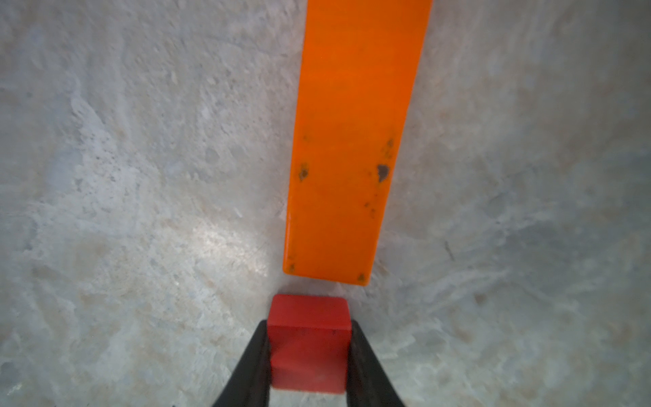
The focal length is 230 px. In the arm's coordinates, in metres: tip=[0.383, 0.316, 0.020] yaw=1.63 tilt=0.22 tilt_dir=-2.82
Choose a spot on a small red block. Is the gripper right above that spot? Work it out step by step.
Small red block: at (307, 338)
Spot straight below the gripper: (312, 333)
Error right in the image ≈ -0.001 m
Error up in the image ≈ 0.010 m (measured in the arm's xy plane; from this camera angle, the point appears below the landing spot)
Image right, in the arm's axes = (cos(yaw), sin(yaw)) = (cos(1.63), sin(1.63)) = (-0.059, 0.998)
Image up, in the arm's axes = (-sin(yaw), cos(yaw)) = (-0.998, -0.059)
Move = error right · image right + error up · image up = -0.001 · (-0.059, 0.998) + 0.010 · (-0.998, -0.059) = (-0.010, -0.002) m
Target = tip + move = (0.383, 0.316) + (-0.010, -0.002) = (0.373, 0.314) m
Length of the move = √((-0.010)² + (-0.002)²) = 0.010 m
Lined up (within 0.02 m)? 0.010 < 0.02, so yes
